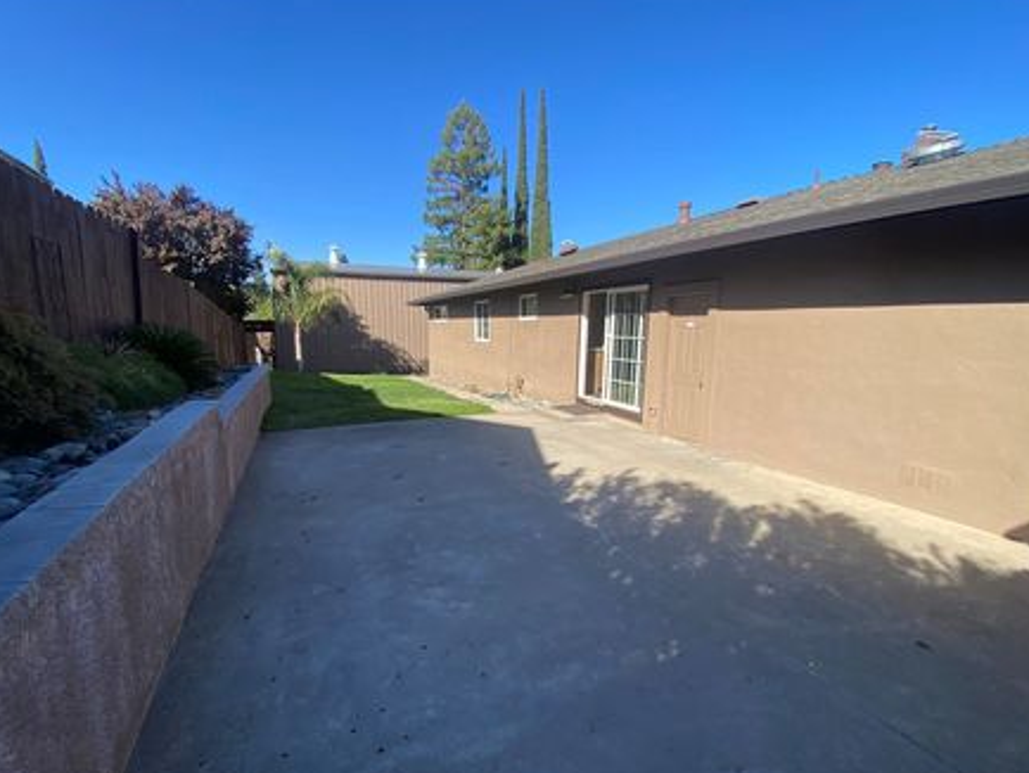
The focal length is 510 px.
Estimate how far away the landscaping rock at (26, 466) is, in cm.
232.0
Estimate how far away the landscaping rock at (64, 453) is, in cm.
251.4
